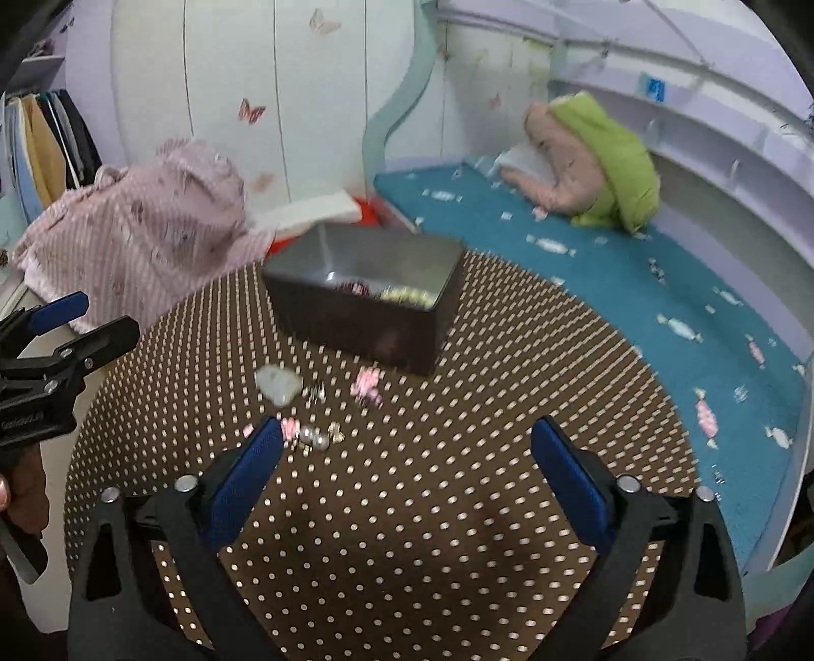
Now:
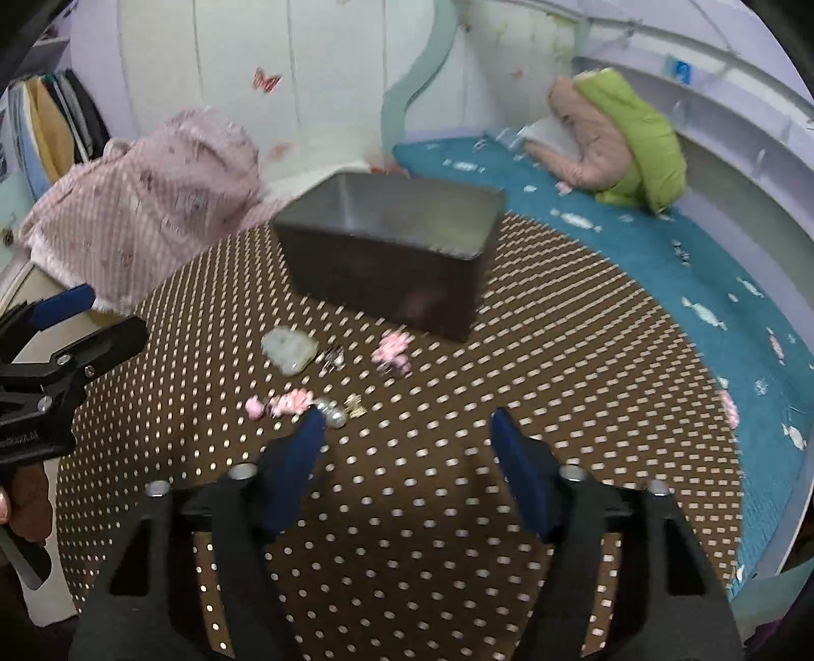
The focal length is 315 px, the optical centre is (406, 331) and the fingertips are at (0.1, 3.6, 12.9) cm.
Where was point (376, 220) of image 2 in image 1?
[352, 266]
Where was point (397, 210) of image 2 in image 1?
[370, 258]
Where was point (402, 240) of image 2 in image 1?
[371, 292]
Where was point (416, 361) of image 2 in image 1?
[387, 393]
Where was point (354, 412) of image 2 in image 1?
[335, 438]
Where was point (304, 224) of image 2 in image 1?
[288, 274]
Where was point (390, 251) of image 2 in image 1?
[361, 302]
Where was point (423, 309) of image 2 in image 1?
[392, 348]
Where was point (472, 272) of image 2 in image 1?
[432, 320]
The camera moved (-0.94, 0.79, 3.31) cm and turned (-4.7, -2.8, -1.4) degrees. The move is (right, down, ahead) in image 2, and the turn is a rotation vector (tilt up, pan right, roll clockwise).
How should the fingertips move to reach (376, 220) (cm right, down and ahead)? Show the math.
Match in image 1: (352, 266)
Lens distortion: too large to triangulate
Depth: about 18.1 cm
Right of the camera: about -1.8 cm
Down from the camera: about -6.7 cm
Offset = (right, down, depth) - fingertips = (-1.8, -6.7, 18.1) - (0.1, 3.6, 12.9) = (-1.9, -10.3, 5.2) cm
Would closing now pinch that exact spot? no
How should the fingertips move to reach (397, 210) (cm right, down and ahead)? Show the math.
Match in image 1: (370, 258)
Lens distortion: too large to triangulate
Depth: about 19.0 cm
Right of the camera: about -0.6 cm
Down from the camera: about -7.7 cm
Offset = (right, down, depth) - fingertips = (-0.6, -7.7, 19.0) - (0.1, 3.6, 12.9) = (-0.7, -11.3, 6.1) cm
Would closing now pinch that exact spot? no
